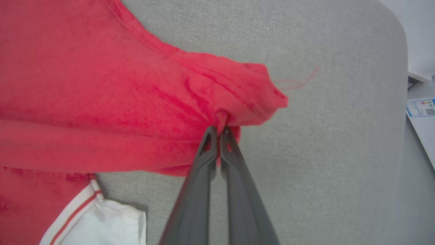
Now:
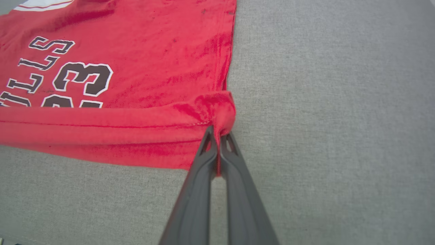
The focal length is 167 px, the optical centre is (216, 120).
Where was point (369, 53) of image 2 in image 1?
[312, 143]
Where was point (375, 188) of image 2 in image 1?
out of view
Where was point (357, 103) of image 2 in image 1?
[278, 198]
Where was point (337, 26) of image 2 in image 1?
[296, 103]
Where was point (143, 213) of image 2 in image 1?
out of view
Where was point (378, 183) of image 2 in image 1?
out of view
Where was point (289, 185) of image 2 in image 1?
out of view
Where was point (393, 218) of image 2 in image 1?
out of view
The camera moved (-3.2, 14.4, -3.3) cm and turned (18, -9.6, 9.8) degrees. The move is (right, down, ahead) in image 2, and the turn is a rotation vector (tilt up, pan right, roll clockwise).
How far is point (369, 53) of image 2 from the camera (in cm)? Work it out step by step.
Same point in image 1: (312, 143)
Lens distortion: too large to triangulate
Estimated depth ≈ 19.6 cm
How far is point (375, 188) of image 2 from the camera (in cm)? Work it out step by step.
Same point in image 1: out of view, so can't triangulate
Estimated depth ≈ 14.8 cm
